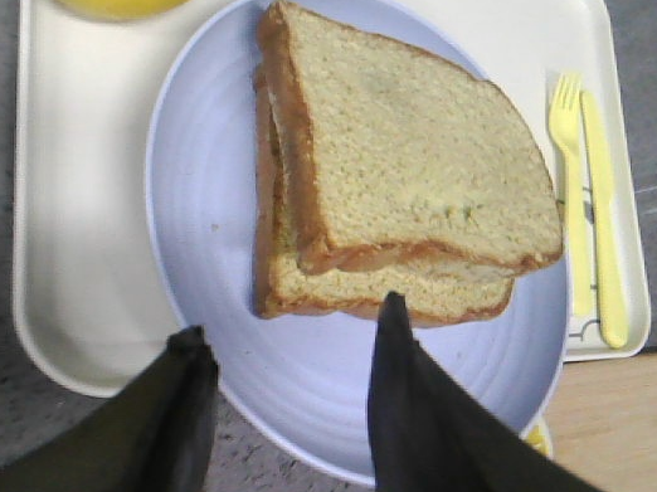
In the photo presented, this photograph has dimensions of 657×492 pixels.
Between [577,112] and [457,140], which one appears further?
[577,112]

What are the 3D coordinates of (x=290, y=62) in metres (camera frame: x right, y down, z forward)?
(-0.014, -0.068, 0.226)

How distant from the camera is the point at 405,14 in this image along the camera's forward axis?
0.311 meters

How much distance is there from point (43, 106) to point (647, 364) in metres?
0.371

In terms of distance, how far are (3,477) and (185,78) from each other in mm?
188

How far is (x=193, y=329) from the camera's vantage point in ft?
0.381

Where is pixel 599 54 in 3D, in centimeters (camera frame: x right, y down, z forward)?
(19.0, -13.4, 44.1)

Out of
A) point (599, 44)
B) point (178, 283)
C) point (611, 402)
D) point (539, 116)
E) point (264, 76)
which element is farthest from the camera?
point (599, 44)

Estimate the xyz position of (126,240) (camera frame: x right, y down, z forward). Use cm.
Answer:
(-8.0, -0.2, 24.2)

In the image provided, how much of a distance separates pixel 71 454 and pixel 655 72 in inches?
21.24

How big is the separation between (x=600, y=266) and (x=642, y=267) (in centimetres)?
3.3

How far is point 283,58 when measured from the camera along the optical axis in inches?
8.94

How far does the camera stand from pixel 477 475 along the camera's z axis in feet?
0.251

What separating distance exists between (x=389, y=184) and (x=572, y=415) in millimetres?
208

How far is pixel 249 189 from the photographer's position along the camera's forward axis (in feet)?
0.849

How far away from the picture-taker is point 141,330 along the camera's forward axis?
239 millimetres

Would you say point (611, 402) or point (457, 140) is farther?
point (611, 402)

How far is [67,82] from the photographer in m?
0.238

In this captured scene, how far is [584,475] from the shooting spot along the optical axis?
13.77 inches

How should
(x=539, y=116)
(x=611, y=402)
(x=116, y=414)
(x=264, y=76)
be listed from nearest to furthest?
(x=116, y=414)
(x=264, y=76)
(x=611, y=402)
(x=539, y=116)

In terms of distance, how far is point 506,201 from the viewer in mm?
260

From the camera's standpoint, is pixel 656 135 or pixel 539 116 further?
pixel 656 135

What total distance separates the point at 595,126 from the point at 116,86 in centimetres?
32.2
